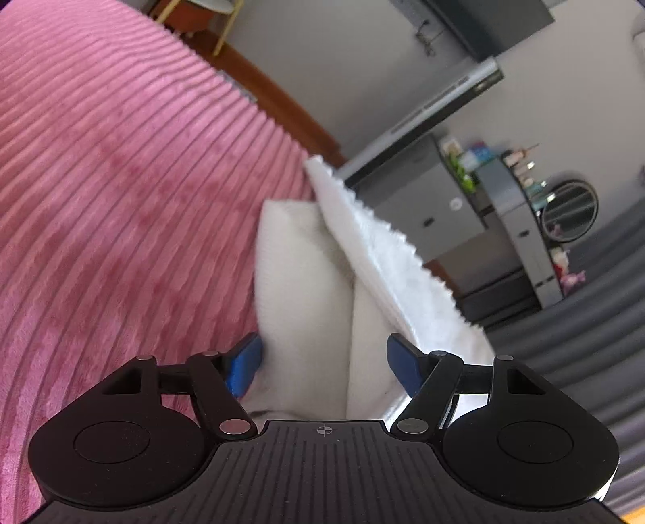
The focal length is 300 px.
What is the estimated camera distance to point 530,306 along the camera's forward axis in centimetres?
155.4

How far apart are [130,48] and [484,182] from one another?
1480 millimetres

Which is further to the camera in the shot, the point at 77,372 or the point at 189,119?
the point at 189,119

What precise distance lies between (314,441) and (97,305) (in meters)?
0.12

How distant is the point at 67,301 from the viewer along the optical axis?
0.10 m

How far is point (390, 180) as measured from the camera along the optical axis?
4.309 feet

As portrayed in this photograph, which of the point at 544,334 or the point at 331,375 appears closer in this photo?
the point at 331,375

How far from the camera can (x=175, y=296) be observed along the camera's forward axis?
148mm

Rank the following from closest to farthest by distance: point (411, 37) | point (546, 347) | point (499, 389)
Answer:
1. point (499, 389)
2. point (411, 37)
3. point (546, 347)

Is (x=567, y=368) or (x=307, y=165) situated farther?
(x=567, y=368)

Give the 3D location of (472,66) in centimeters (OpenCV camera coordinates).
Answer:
(70.8, -95.3, 106.3)

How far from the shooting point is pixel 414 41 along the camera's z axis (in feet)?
3.71

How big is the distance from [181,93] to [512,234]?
1.43 meters

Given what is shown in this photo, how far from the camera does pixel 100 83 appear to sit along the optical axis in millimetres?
149

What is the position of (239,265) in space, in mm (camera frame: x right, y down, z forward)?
(-54, -1, 190)

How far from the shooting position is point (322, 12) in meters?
1.10

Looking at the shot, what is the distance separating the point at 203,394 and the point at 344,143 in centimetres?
169.4

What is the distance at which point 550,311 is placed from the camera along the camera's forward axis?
1405mm

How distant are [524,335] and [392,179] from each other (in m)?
1.19

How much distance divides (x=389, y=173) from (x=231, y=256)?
130.2 centimetres

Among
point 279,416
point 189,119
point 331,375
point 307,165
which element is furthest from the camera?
point 307,165

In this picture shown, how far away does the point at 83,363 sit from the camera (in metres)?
0.10

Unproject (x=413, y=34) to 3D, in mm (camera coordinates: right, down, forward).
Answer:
(445, -1144, 1104)
